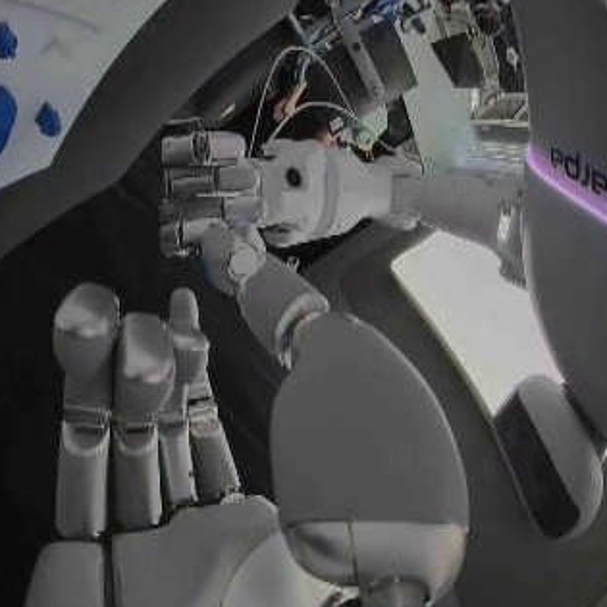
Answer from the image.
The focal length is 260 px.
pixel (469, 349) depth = 164 centimetres
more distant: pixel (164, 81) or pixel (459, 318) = pixel (459, 318)
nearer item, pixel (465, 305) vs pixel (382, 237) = pixel (465, 305)
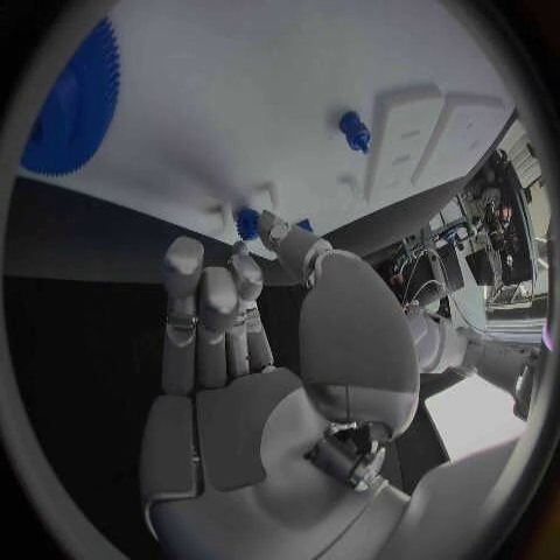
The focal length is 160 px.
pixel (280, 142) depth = 9 centimetres
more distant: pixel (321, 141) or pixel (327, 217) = pixel (327, 217)
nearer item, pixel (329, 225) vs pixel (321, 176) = pixel (321, 176)
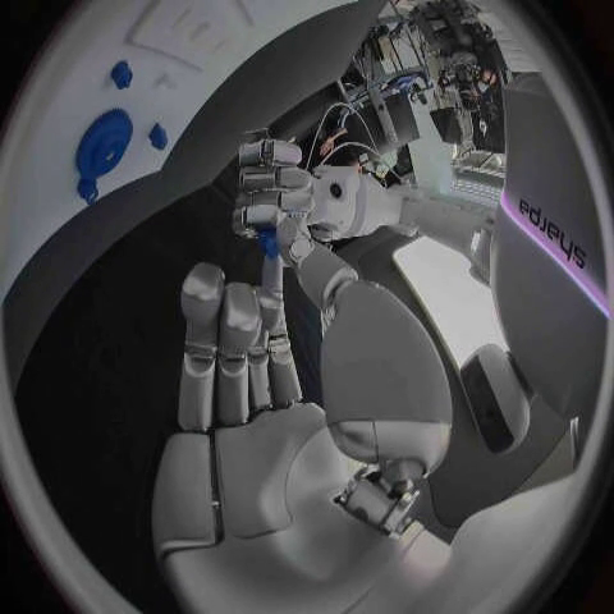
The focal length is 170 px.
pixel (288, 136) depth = 126 centimetres
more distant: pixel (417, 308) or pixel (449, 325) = pixel (417, 308)
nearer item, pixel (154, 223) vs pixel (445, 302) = pixel (154, 223)
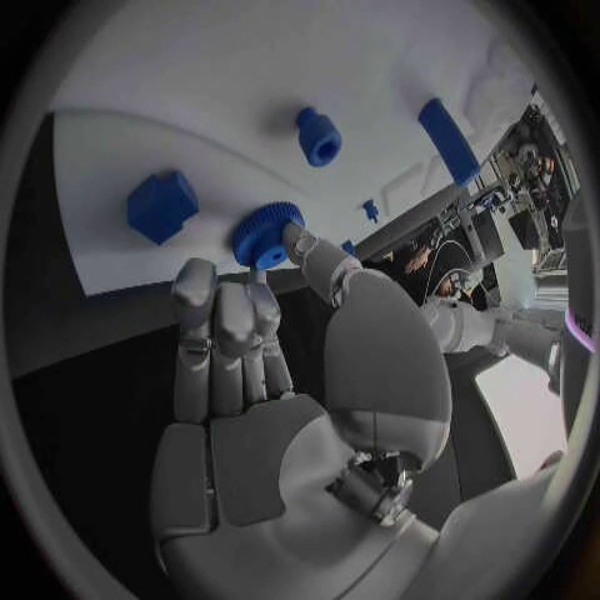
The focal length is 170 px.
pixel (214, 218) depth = 9 centimetres
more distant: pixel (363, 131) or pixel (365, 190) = pixel (365, 190)
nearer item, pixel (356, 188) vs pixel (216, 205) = pixel (216, 205)
